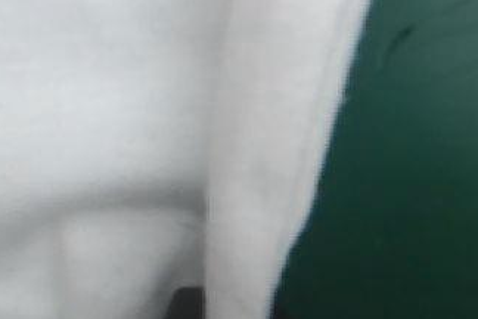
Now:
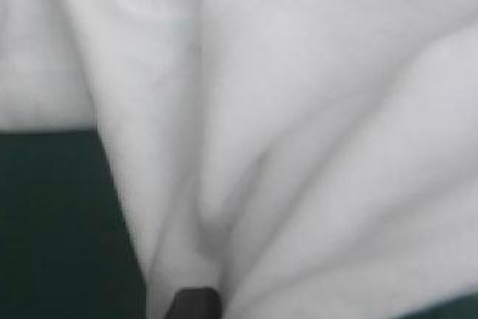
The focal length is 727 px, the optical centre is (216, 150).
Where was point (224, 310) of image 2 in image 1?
on the gripper
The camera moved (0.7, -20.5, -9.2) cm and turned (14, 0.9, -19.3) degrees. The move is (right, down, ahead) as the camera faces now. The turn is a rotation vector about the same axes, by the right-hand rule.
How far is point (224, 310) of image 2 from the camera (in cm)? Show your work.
Same point in image 1: it moves with the camera, so can't triangulate
Estimated depth ≈ 10.9 cm
